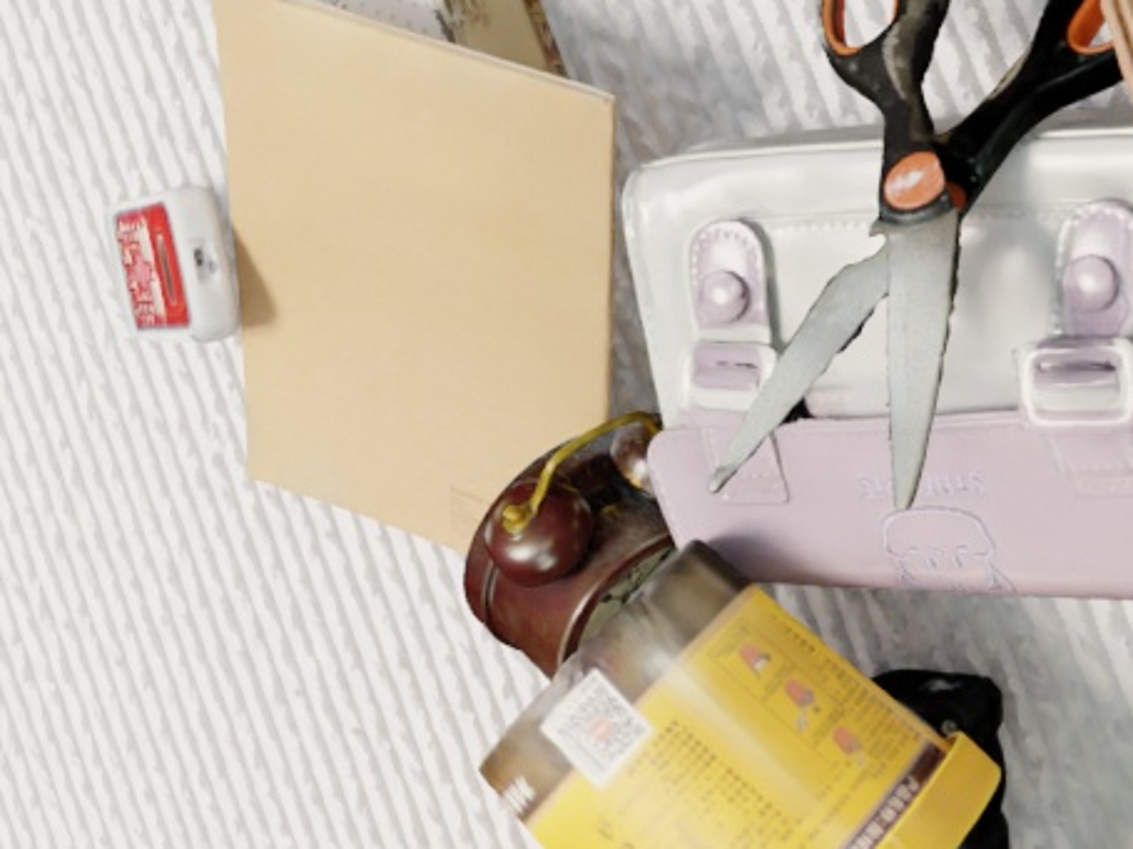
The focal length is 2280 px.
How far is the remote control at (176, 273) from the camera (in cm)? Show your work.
Opposite edges: (187, 186), (187, 338)
Actual size across the view ~ 5.6 cm
Size in the image = 338 - 186 = 152 px
Distance from the camera = focal length * actual size / size in the image = 2280 * 5.6 / 152 = 84.0 cm
